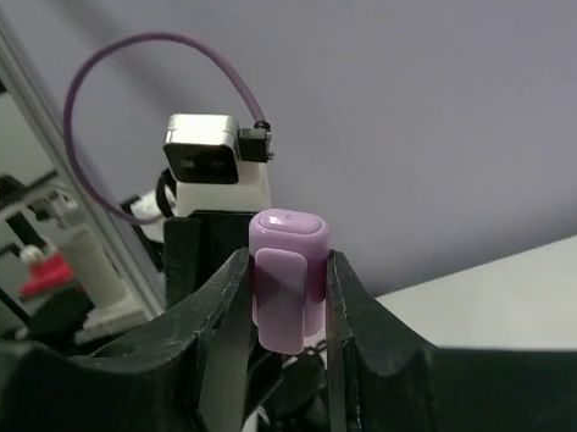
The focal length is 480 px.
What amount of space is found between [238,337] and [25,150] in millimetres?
2430

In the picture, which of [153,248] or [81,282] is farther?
[81,282]

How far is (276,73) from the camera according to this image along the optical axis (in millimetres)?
711

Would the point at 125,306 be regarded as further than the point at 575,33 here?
Yes

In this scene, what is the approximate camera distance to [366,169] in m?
0.771

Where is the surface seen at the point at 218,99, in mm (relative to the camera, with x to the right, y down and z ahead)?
(-105, -177, 725)

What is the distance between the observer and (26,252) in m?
1.419

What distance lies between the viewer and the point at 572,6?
659mm

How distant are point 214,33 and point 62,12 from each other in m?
0.217

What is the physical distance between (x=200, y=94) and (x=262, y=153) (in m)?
0.475

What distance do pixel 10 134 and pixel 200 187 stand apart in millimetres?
2257

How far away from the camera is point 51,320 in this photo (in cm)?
172.5

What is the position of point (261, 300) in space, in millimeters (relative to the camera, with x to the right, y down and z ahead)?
(-8, 24, 140)

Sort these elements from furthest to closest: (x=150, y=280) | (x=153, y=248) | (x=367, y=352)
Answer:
(x=150, y=280)
(x=153, y=248)
(x=367, y=352)

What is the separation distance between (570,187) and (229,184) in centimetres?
69.4

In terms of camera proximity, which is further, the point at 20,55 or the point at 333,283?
the point at 20,55

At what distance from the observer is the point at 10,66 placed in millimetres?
707

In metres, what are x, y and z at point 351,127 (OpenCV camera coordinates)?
(0.099, -0.138, 0.743)

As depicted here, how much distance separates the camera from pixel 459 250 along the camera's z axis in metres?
0.826

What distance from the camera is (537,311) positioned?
0.650 meters

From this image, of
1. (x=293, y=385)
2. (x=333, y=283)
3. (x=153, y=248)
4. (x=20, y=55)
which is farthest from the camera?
(x=20, y=55)

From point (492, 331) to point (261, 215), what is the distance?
611mm

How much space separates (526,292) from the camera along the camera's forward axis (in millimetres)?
692
